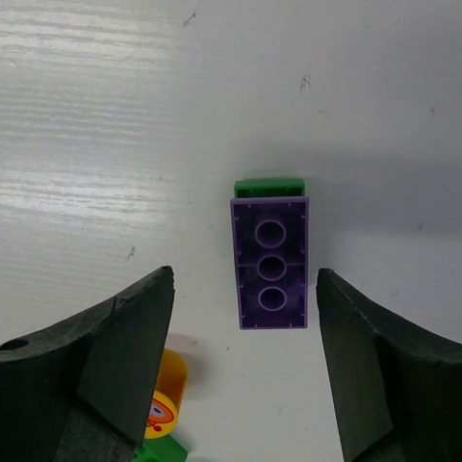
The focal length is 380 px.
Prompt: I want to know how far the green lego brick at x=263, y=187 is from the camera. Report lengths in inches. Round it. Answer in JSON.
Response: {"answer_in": 7}

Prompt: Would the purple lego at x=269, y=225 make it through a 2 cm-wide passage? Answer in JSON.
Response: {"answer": false}

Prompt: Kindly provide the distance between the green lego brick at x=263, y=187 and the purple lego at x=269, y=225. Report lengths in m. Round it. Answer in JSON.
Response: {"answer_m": 0.02}

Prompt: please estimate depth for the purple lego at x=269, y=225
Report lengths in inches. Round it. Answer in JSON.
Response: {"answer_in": 7}

